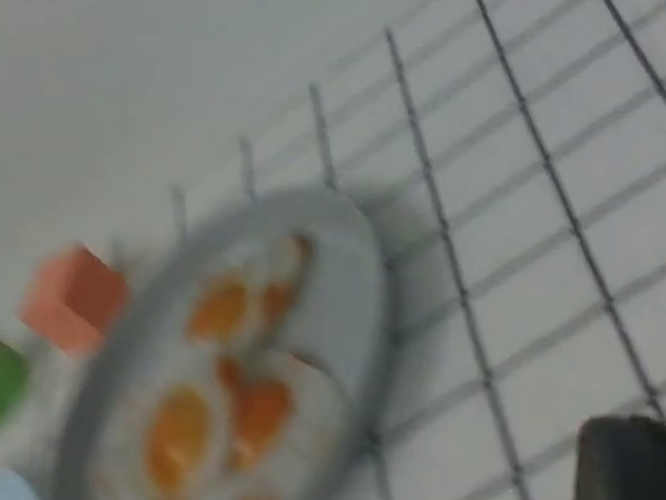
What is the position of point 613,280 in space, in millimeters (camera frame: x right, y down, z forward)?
(91, 10, 375)

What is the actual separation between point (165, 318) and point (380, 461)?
0.576 feet

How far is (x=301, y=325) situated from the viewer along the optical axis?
0.468 meters

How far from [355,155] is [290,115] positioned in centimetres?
7.9

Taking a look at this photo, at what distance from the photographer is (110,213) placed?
25.78 inches

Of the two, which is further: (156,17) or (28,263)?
(28,263)

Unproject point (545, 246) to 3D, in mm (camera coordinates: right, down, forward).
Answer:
(75, -1, 405)

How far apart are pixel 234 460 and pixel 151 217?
0.747 feet

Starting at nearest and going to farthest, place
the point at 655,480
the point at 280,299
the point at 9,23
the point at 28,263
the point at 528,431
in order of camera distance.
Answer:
the point at 655,480
the point at 528,431
the point at 280,299
the point at 9,23
the point at 28,263

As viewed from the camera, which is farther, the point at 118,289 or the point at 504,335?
the point at 118,289

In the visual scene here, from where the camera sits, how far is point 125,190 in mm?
645

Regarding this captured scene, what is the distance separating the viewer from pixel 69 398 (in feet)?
1.711

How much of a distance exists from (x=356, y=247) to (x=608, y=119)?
0.113m

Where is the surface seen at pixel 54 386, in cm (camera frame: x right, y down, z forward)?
(-14.5, 7.1, 59.3)

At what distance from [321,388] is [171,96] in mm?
238

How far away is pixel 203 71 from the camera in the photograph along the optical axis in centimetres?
59.9

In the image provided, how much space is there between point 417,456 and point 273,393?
0.248ft

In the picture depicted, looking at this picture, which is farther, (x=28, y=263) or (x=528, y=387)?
(x=28, y=263)

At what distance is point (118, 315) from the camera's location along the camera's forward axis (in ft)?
1.910

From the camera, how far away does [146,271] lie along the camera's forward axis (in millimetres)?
597

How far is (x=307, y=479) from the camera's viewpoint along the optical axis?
40.1 cm

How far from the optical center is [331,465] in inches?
15.56

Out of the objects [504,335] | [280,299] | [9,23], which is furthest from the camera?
[9,23]
